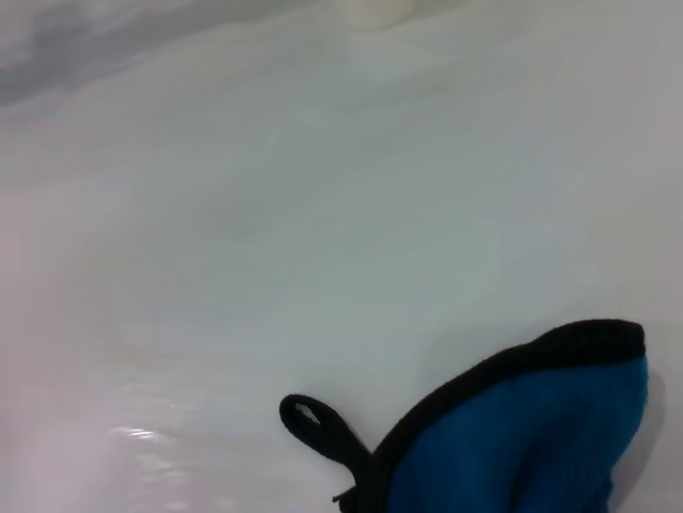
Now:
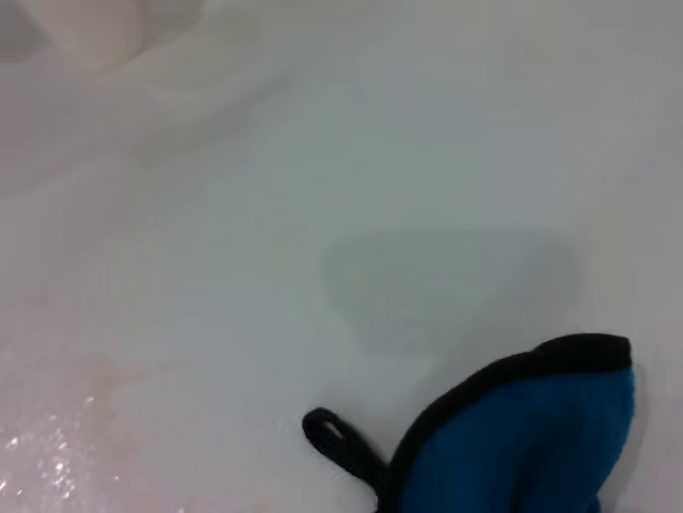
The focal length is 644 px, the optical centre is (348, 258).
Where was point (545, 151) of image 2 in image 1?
out of view
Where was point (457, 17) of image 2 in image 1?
out of view
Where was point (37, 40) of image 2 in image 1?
out of view
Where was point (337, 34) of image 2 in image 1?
out of view
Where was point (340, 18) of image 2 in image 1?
out of view
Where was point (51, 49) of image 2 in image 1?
out of view
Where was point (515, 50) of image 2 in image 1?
out of view
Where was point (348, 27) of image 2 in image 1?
out of view
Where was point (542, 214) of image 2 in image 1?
out of view
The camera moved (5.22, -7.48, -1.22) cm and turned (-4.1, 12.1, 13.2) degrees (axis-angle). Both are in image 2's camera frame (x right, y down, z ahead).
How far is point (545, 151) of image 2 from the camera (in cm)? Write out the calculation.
In image 1: out of view, so can't triangulate
Estimated depth ≈ 30.7 cm
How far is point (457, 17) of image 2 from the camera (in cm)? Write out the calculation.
In image 1: out of view, so can't triangulate
Estimated depth ≈ 36.3 cm
